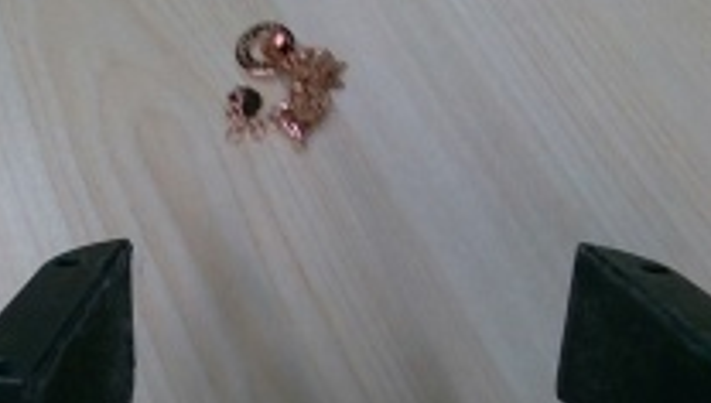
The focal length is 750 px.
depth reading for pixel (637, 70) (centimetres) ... 15.9
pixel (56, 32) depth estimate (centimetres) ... 15.3
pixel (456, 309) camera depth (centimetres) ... 14.1
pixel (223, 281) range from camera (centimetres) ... 13.9
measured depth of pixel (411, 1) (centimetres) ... 16.1
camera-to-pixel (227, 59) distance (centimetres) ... 15.4
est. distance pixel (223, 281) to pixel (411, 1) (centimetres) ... 7.1
